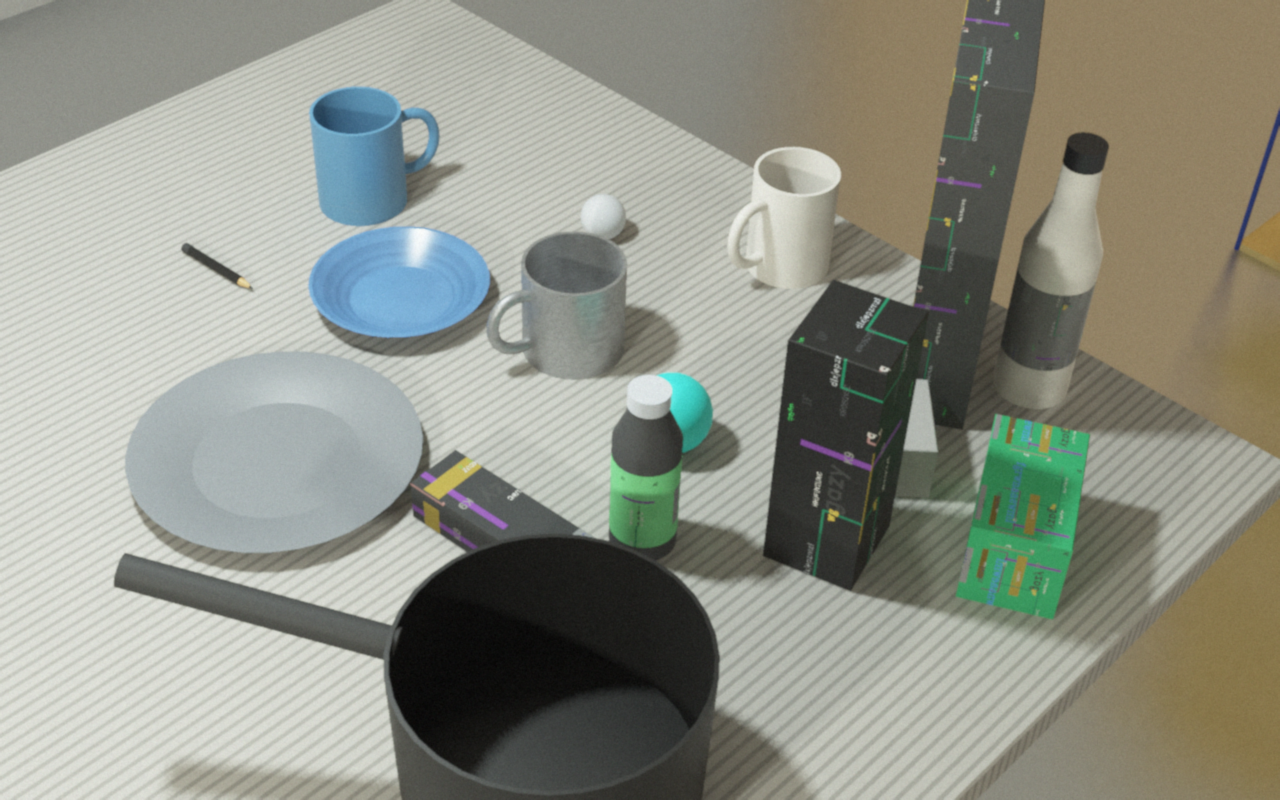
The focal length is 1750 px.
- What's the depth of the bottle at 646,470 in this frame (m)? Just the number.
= 1.19
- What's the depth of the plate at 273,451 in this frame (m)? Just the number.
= 1.32
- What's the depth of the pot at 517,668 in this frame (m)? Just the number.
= 1.17
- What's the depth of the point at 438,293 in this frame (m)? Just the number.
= 1.47
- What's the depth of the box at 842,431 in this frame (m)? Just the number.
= 1.15
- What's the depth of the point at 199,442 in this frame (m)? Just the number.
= 1.33
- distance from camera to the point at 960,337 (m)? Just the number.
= 1.31
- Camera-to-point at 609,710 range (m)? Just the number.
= 1.15
